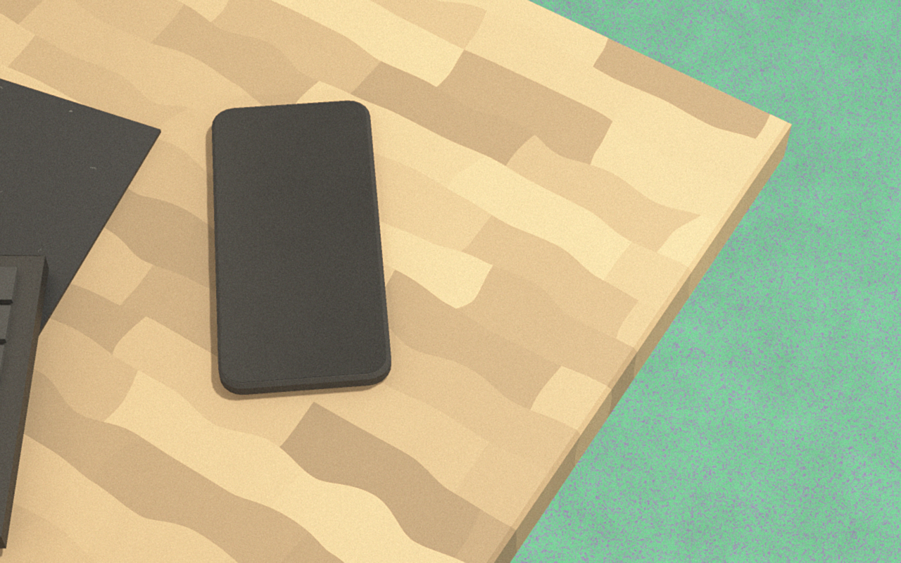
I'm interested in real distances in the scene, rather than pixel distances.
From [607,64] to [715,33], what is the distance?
3.867 ft

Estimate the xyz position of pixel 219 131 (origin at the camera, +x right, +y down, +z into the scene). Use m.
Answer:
(-0.102, -0.066, 0.839)

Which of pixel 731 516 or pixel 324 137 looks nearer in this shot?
pixel 324 137

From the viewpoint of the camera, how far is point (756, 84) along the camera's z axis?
198.3cm

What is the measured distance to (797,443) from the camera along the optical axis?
1746 mm

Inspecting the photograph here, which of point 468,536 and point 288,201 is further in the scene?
point 288,201

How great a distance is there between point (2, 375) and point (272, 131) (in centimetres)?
16.5

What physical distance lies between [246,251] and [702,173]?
0.20 meters

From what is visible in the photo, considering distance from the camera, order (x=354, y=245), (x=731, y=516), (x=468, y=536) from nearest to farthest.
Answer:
(x=468, y=536) → (x=354, y=245) → (x=731, y=516)

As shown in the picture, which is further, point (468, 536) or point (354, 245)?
point (354, 245)

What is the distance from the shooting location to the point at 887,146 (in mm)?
1939

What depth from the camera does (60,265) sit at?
0.81 m

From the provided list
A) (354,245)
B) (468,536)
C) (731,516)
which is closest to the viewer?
(468,536)

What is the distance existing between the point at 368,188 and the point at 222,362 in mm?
105

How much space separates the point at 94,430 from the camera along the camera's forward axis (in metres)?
0.77

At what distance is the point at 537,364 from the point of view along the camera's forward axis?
0.78m

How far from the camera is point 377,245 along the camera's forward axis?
806 mm

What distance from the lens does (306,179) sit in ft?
2.71

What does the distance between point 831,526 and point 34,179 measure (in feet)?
3.43

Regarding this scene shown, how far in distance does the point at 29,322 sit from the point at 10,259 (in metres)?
0.03

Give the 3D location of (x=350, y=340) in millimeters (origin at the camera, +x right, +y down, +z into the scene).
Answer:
(-41, 24, 779)

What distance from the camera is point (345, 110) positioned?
84.7 cm

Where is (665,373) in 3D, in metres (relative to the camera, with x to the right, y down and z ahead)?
(0.202, 0.086, 1.786)
